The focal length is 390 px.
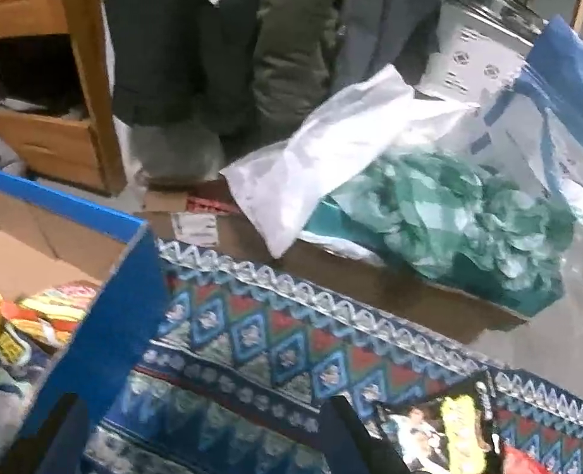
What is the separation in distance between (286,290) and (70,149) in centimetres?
66.6

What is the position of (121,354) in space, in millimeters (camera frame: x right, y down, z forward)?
(-112, 77, 233)

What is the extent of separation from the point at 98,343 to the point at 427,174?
1.123ft

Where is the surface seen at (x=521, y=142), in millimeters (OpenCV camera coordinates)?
(260, -112, 373)

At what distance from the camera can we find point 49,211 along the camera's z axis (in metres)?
0.24

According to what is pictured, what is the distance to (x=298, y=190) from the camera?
420 mm

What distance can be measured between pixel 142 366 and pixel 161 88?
35.4cm

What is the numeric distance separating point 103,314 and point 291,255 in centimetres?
28.9

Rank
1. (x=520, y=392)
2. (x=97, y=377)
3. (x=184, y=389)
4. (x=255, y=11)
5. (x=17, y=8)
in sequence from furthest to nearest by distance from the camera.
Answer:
(x=17, y=8), (x=255, y=11), (x=520, y=392), (x=184, y=389), (x=97, y=377)

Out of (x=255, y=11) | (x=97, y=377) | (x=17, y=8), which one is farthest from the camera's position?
(x=17, y=8)

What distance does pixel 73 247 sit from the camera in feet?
0.91

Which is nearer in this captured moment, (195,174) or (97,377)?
(97,377)

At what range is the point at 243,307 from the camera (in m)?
0.30

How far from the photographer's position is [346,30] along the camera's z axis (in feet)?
1.25

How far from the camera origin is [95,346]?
0.19 m

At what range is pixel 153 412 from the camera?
0.773 ft

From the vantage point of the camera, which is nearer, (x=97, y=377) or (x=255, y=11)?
(x=97, y=377)

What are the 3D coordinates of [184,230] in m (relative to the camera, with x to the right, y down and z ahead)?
(-0.175, -0.012, 0.630)

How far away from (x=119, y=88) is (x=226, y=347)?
39.1cm

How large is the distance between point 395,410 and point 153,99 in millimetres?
445

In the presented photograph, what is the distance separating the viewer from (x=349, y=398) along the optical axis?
11.07 inches

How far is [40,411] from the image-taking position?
0.15 meters

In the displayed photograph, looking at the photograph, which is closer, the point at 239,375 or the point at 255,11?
the point at 239,375
